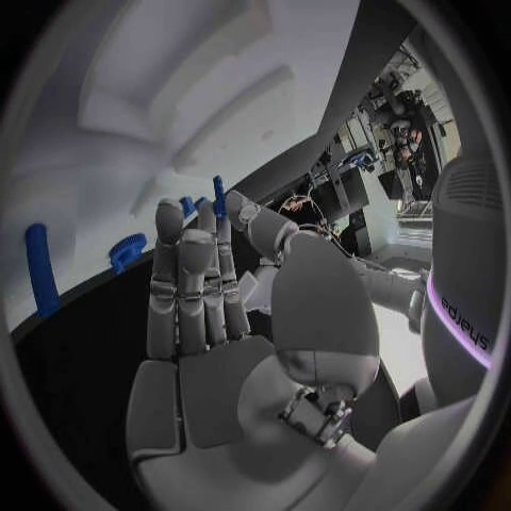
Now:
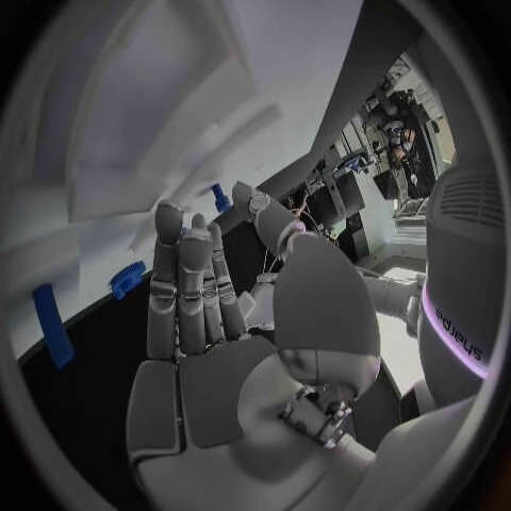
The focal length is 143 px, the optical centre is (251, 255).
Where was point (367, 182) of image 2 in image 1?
[372, 180]
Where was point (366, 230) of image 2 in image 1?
[369, 229]
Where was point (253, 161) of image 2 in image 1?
[263, 127]
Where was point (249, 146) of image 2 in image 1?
[261, 107]
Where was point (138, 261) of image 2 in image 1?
[139, 233]
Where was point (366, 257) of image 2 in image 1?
[368, 256]
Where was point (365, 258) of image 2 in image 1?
[367, 257]
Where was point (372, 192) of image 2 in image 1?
[376, 190]
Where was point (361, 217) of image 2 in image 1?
[364, 216]
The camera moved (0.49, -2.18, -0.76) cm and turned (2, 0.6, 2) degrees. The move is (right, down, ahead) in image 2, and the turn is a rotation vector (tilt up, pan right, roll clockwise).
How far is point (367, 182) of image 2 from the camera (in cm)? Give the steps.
In image 1: (372, 180)
Lens distortion: too large to triangulate
Depth ≈ 236.8 cm
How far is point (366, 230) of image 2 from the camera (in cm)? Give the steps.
In image 1: (369, 229)
Lens distortion: too large to triangulate
Depth ≈ 267.8 cm
